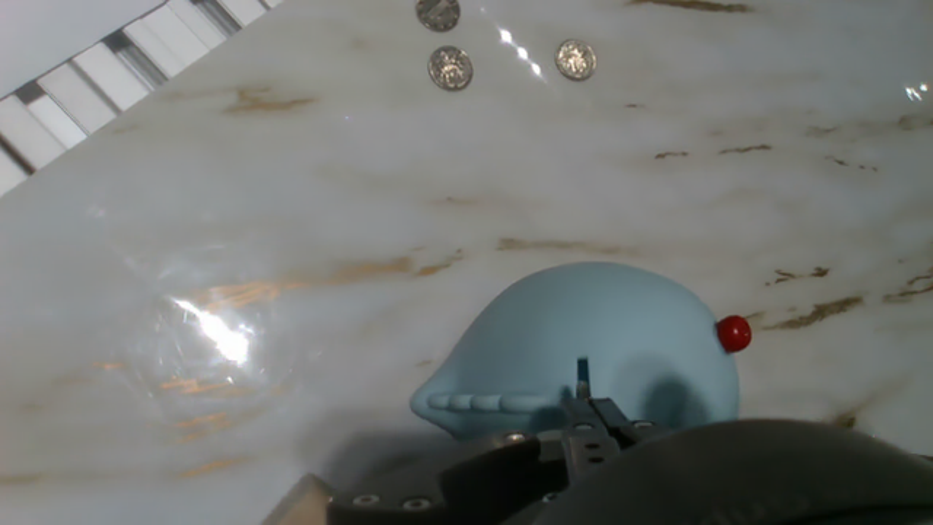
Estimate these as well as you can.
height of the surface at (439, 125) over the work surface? 0.00 meters
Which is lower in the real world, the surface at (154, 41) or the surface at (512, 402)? The surface at (154, 41)
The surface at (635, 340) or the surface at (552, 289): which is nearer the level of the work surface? The surface at (552, 289)
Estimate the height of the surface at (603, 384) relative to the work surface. 0.10 meters
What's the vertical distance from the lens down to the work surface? 0.33 meters
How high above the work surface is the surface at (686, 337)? 0.11 meters
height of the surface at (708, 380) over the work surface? 0.11 meters
